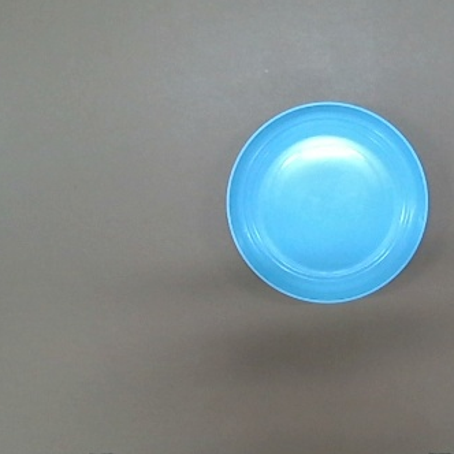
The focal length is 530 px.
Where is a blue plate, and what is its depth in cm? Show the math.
Position in the image: (327, 183)
Edges: (227, 203), (427, 203)
Size in the image = 427 - 227 = 200 px
Real size: about 19.6 cm
Depth = focal length * real size / size in the image = 530 * 19.6 / 200 = 51.9 cm
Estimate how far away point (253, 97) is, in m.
0.52
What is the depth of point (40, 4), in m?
0.51
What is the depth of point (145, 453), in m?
0.61
